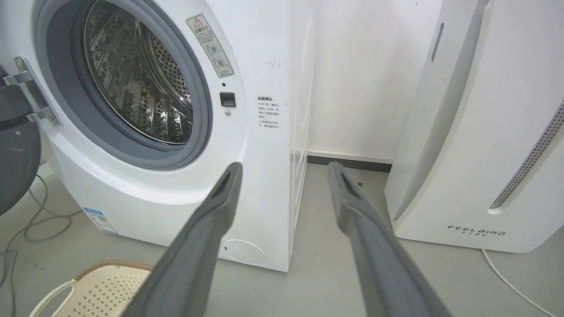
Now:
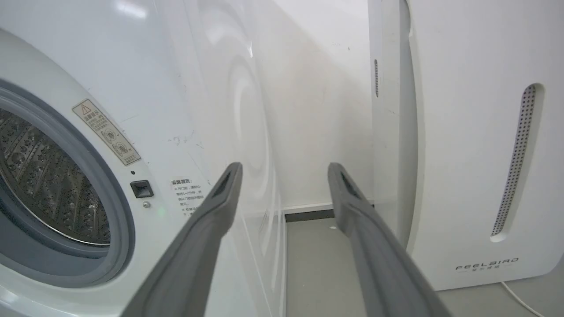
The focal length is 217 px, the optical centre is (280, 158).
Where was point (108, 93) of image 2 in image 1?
[227, 13]
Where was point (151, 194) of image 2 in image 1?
[234, 105]
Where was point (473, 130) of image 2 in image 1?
[510, 111]
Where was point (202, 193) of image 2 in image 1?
[278, 112]
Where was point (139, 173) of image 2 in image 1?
[229, 86]
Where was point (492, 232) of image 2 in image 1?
[491, 206]
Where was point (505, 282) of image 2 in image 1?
[485, 250]
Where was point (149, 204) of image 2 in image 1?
[230, 112]
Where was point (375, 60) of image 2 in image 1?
[442, 24]
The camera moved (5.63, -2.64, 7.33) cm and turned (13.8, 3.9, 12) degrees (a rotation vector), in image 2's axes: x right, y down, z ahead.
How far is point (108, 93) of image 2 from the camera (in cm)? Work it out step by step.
Same point in image 1: (227, 13)
Lens distortion: small
Without the rotation = (227, 13) rotated by (-13.8, -3.9, -12) degrees = (197, 90)
Parallax in x = 197 − 108 = 89 px
Pixels from centre = 197 − 280 = -83 px
Depth = (focal length × move right − pixels from centre × move ahead) / parallax = (217 × 5.63 − (-83) × 7.33) / 89 = (1221.71 − (-608.39)) / 89 = 1830.1 / 89 = 20.6 cm
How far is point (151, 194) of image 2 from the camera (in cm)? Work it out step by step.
Same point in image 1: (234, 105)
Lens distortion: small
Without the rotation = (234, 105) rotated by (-13.8, -3.9, -12) degrees = (215, 170)
Parallax in x = 215 − 151 = 64 px
Pixels from centre = 215 − 280 = -65 px
Depth = (focal length × move right − pixels from centre × move ahead) / parallax = (217 × 5.63 − (-65) × 7.33) / 64 = (1221.71 − (-476.45)) / 64 = 1698.16 / 64 = 26.5 cm
